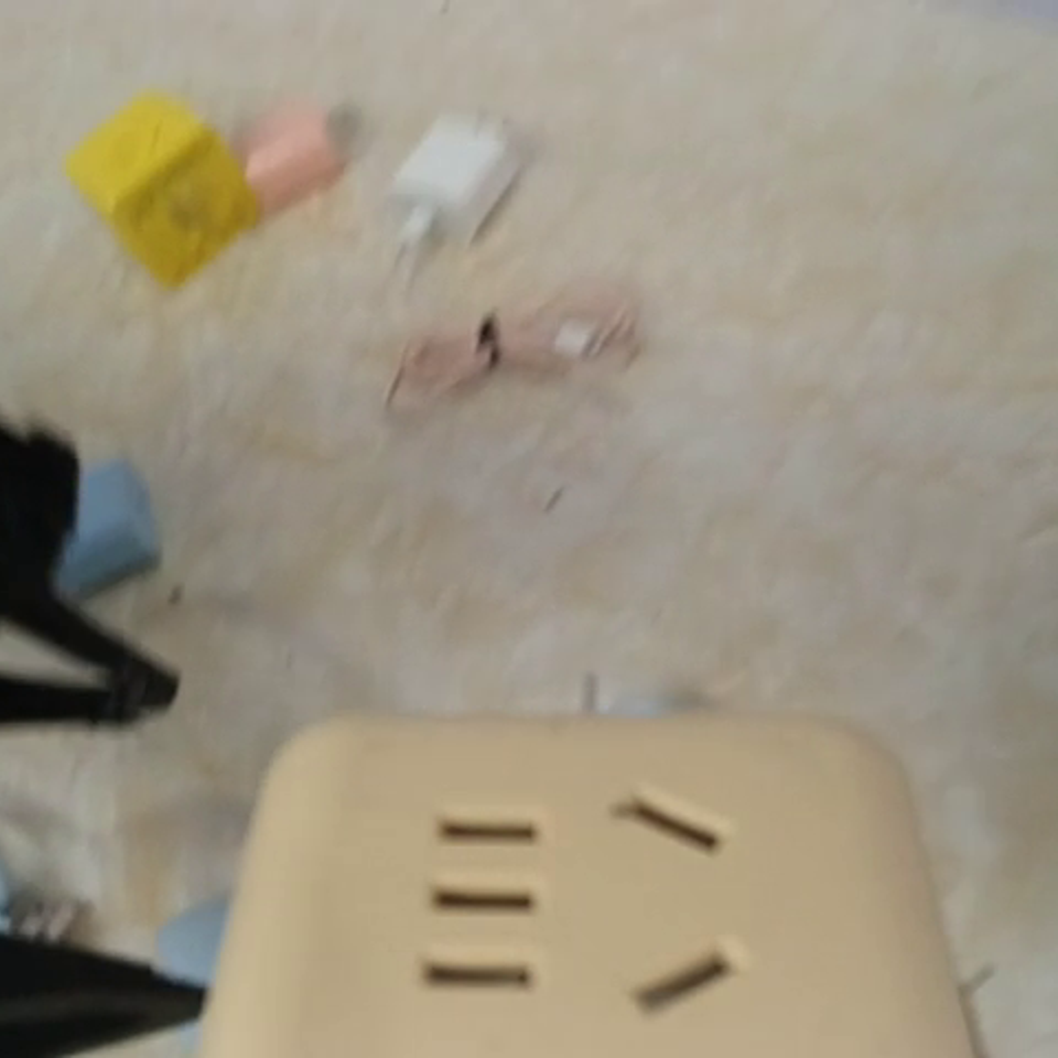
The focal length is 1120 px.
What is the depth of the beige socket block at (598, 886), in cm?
8.3
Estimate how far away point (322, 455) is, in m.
0.438
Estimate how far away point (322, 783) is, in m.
0.085
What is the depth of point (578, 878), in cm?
7.8
